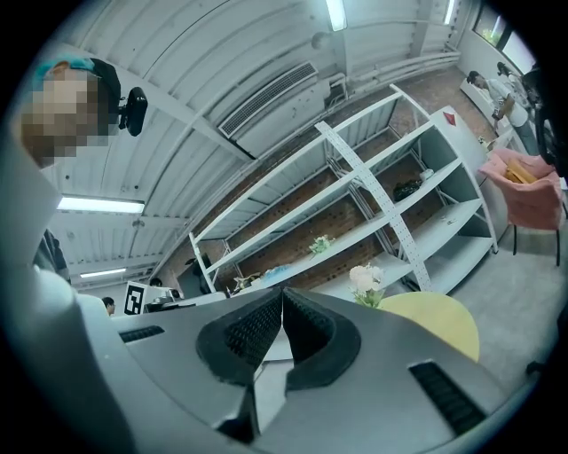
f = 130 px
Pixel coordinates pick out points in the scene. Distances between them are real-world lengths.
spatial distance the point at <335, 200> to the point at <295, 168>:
0.63 m
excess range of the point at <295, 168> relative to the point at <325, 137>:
0.29 m
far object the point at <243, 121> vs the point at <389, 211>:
The point at <243, 121>
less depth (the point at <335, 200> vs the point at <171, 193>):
The point at <335, 200>
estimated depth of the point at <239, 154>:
1.77 m
